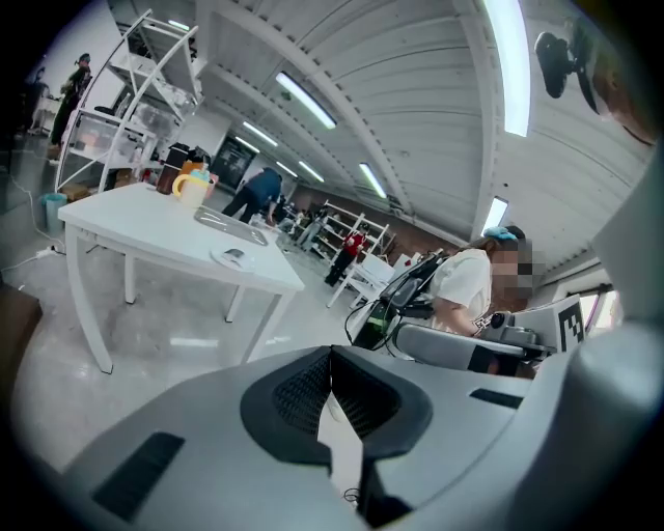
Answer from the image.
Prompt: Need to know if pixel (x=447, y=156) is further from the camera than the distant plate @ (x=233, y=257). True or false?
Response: True.

